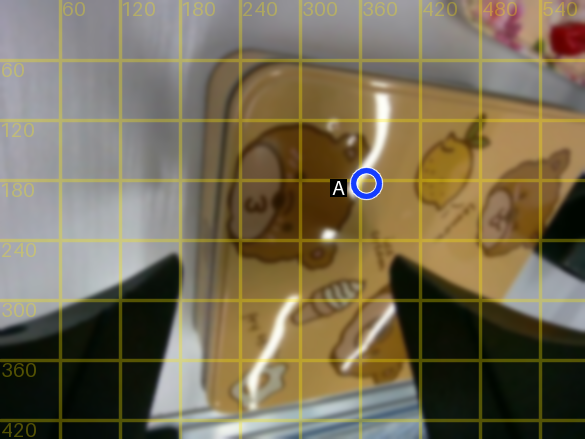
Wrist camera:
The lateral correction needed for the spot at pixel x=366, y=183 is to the right.
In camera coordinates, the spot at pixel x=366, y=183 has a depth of fourteen centimetres.
